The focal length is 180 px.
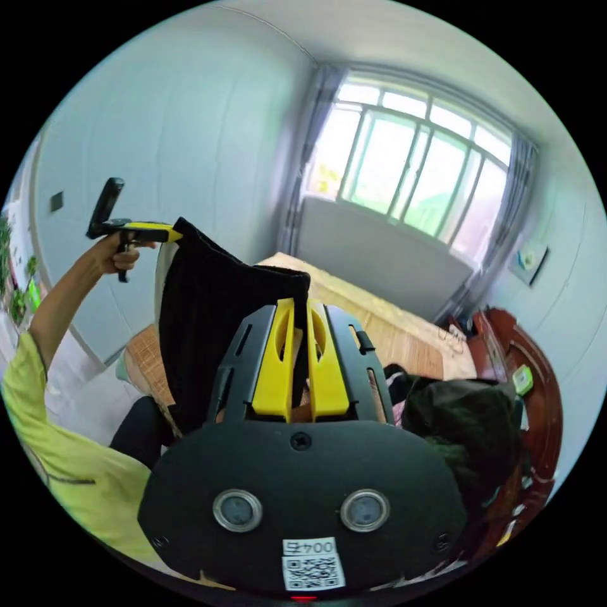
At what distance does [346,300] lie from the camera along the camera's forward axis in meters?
1.54

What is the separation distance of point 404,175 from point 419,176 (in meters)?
0.18

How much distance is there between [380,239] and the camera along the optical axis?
79.69 inches

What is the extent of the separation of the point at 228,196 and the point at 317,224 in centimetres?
126.0

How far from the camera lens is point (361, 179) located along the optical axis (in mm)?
1830

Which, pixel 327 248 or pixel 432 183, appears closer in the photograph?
pixel 432 183

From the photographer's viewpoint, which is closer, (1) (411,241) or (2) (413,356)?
(2) (413,356)

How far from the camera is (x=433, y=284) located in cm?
192.0

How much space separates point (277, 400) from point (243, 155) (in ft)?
7.05

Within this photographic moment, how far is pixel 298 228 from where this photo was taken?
8.084 feet

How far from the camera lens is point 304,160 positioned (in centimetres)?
185.0

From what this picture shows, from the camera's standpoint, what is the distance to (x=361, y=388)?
65 millimetres

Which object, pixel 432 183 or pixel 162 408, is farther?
pixel 432 183

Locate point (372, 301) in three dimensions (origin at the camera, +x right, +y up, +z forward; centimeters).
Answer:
(65.6, 5.4, 159.8)

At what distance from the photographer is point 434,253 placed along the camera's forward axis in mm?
1763

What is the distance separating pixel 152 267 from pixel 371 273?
252.3 cm

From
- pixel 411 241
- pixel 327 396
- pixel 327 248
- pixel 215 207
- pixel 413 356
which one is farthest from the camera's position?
pixel 327 248

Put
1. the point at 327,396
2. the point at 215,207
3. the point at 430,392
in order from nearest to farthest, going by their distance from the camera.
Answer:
the point at 327,396 < the point at 430,392 < the point at 215,207

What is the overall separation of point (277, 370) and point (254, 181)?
228.2 centimetres

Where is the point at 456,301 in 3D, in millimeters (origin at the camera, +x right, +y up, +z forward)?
(1989, 73, 1780)

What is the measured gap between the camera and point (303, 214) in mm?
2346

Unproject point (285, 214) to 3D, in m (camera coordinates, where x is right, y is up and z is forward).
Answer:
(-0.265, 1.358, 2.372)

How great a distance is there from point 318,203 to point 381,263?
3.834 ft
